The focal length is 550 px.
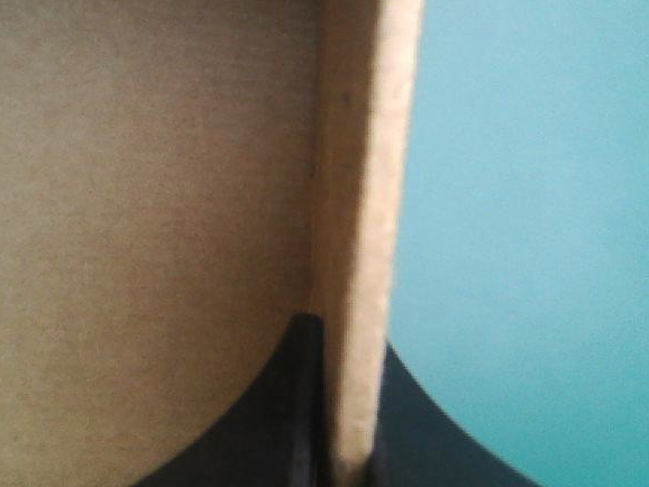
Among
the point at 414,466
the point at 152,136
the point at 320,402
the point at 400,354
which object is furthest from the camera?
the point at 400,354

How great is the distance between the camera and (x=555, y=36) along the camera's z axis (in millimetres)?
244

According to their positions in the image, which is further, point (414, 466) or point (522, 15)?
point (522, 15)

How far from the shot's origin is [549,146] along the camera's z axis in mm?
248

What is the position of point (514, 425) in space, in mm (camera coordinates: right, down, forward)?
(85, 82, 256)

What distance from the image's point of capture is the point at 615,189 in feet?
0.853

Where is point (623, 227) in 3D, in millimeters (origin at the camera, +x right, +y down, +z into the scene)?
(141, -8, 263)

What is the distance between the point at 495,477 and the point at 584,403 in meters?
0.228

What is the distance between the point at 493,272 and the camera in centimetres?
24.6

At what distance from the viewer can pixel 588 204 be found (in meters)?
0.257

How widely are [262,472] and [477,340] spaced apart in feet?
0.645

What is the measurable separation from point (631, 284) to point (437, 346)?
0.339 ft

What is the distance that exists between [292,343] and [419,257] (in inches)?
5.58

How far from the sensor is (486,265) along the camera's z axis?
0.245m

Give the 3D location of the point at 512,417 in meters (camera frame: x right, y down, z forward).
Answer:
(0.084, 0.078, 0.256)

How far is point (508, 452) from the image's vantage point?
0.842 feet

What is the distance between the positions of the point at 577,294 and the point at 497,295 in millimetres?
42

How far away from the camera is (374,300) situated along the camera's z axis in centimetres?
6.4

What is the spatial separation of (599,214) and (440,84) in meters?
0.099

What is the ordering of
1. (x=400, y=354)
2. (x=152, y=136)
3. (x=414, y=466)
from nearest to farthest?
(x=414, y=466)
(x=152, y=136)
(x=400, y=354)

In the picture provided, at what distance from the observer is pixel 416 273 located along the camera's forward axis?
237mm

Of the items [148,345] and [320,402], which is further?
[148,345]

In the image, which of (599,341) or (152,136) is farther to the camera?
(599,341)
